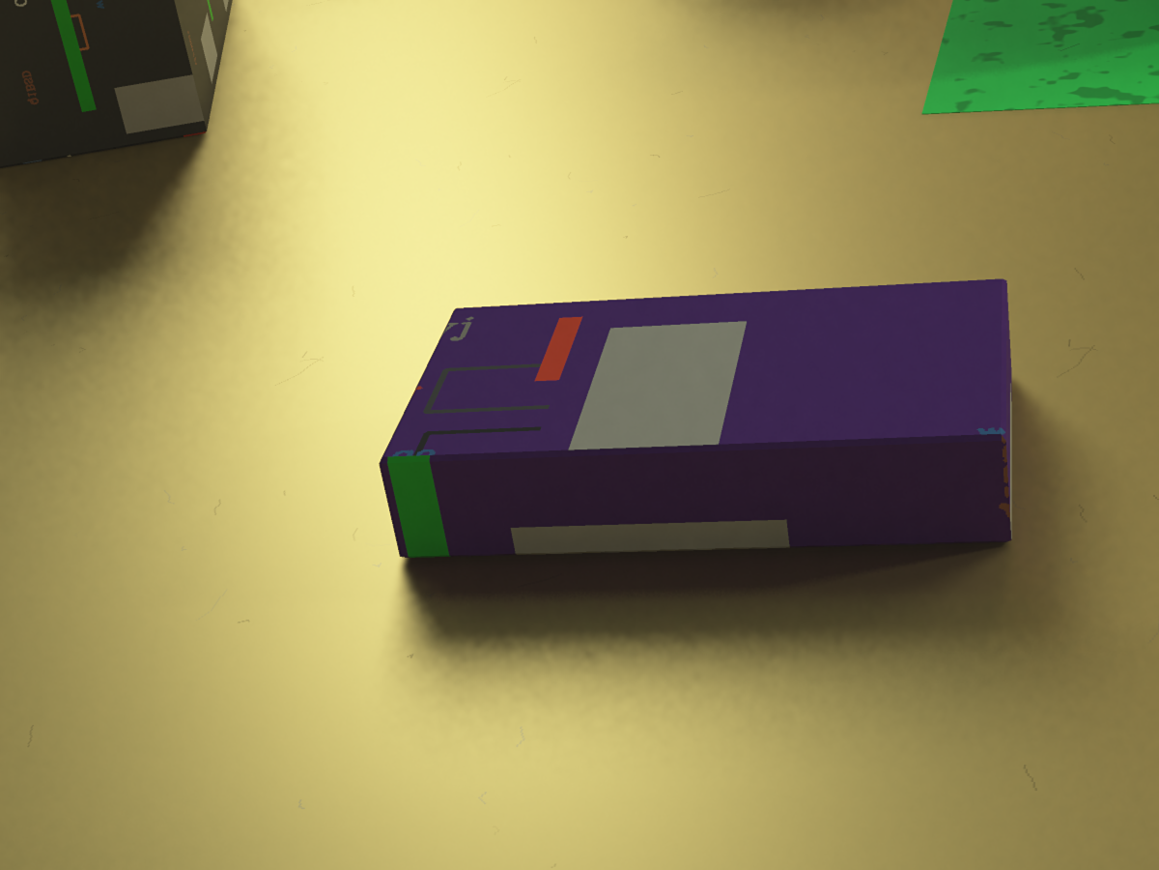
| the point at (430,401) ↔ the box at (711,423) distance | 5 centimeters |
| camera range to the point at (98,14) | 55 centimeters |
| more distant of the box at (711,423) / the point at (241,325) | The point at (241,325) |
